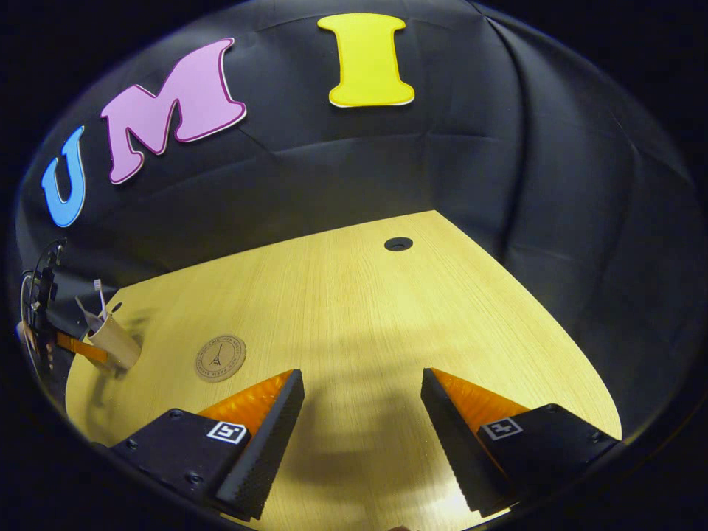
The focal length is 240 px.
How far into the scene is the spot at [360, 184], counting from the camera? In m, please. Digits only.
0.456
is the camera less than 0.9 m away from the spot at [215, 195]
yep
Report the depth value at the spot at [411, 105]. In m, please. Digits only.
0.347
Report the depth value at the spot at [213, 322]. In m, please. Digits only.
0.323
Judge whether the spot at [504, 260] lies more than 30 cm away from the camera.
yep
